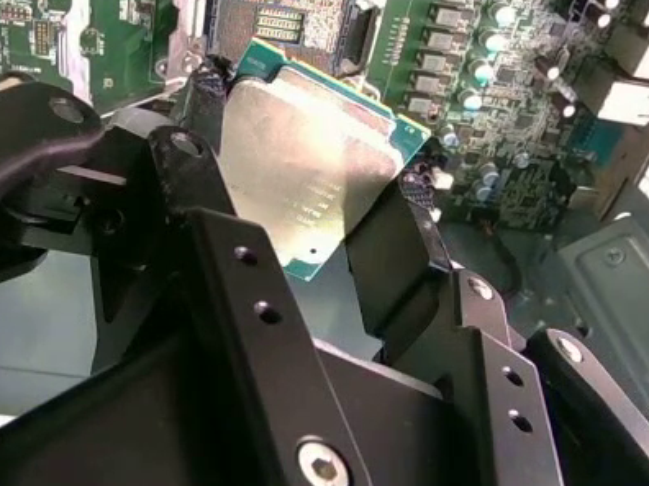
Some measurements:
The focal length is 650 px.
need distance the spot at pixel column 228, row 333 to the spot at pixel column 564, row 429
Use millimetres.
Measured in 3D, the distance from the spot at pixel column 228, row 333 to the spot at pixel column 564, row 429 is 64 millimeters.
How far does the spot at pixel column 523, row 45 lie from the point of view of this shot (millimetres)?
The depth at the spot at pixel column 523, row 45 is 290 millimeters.
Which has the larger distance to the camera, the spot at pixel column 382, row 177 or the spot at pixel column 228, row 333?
Comparing the spot at pixel column 382, row 177 with the spot at pixel column 228, row 333, the object at greater depth is the spot at pixel column 382, row 177.
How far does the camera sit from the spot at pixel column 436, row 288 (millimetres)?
The z-distance from the camera to the spot at pixel column 436, row 288 is 127 millimeters.
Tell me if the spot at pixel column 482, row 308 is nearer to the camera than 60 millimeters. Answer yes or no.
No
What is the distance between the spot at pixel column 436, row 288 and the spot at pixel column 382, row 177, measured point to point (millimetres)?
Between the spot at pixel column 436, row 288 and the spot at pixel column 382, row 177, the distance is 32 millimeters.
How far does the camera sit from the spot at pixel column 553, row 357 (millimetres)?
The distance from the camera to the spot at pixel column 553, row 357 is 116 millimeters.
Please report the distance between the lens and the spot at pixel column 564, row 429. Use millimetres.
Relative to the camera, the spot at pixel column 564, row 429 sits at a depth of 111 millimeters.
